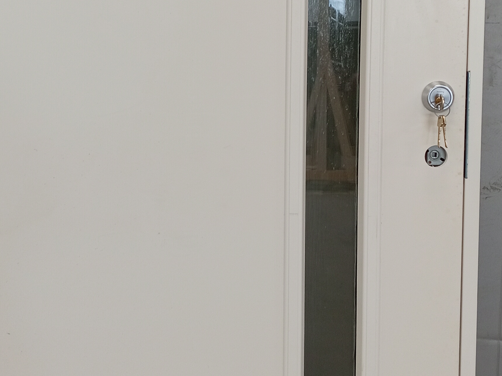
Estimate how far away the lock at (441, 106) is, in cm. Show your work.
Edge pixels: (438, 81), (438, 166)
True span ≈ 15.2 cm
Apparent span = 166 − 81 = 85 px
Focal length ≈ 930 px
Distance from the camera = focal length × true span ÷ apparent span = 930 × 15.2 ÷ 85 = 166.3 cm
